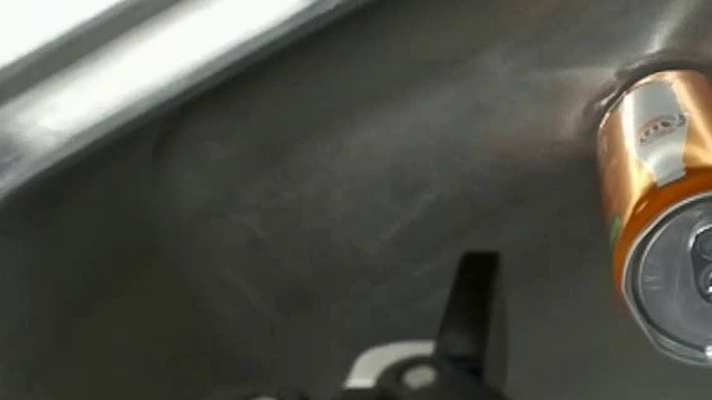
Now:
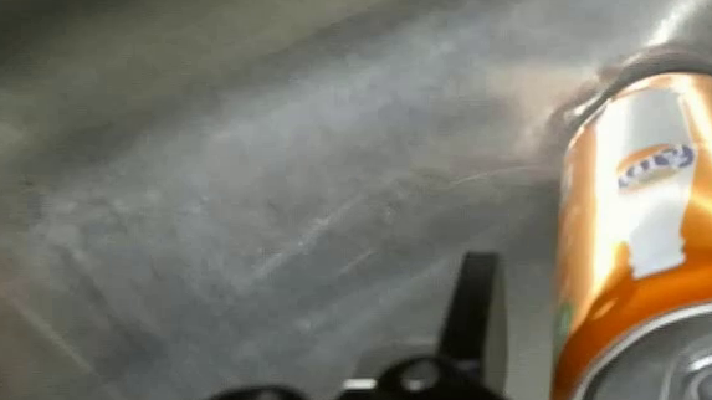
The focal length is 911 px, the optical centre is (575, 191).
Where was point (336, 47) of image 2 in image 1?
[435, 72]
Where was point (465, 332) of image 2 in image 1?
on the gripper
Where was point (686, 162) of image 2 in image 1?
[681, 123]
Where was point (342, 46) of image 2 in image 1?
[439, 71]
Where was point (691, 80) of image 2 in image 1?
[678, 74]
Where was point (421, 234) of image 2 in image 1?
[499, 199]
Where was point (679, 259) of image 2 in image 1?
[682, 174]
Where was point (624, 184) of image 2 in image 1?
[644, 140]
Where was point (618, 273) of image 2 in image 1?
[648, 186]
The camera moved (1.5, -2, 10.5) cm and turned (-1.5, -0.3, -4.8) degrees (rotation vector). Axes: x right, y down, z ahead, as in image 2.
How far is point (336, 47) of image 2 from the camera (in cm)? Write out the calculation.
Same point in image 1: (435, 72)
Lens distortion: small
Without the rotation = (435, 72) rotated by (1.5, 0.3, 4.8) degrees = (451, 37)
Shift in x = 451 - 336 = 115 px
Pixels from centre = 451 - 575 = -124 px
Depth = (focal length * move right - pixels from centre * move ahead) / shift = (911 * 1.5 - (-124) * 10.5) / 115 = (1366.5 - (-1302)) / 115 = 2668.5 / 115 = 23.2 cm
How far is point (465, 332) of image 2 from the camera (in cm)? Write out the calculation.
Same point in image 1: it moves with the camera, so can't triangulate
Depth: about 12.9 cm
